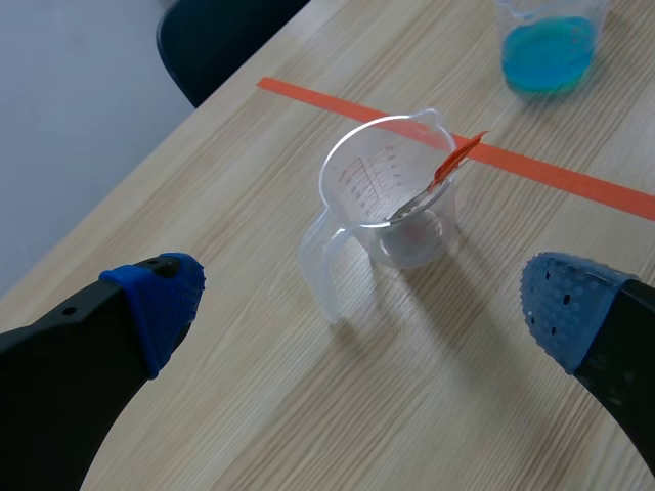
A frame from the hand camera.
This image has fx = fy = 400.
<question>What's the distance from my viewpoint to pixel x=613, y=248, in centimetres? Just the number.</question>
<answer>27</answer>
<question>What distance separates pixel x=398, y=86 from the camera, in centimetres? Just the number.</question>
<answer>44</answer>
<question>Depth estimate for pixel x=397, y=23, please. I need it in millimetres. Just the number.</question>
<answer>498</answer>
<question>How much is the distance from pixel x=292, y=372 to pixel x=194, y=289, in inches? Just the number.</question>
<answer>9</answer>
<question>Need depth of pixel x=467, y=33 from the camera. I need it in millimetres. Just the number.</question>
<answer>442</answer>
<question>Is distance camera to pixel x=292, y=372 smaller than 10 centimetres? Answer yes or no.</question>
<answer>no</answer>
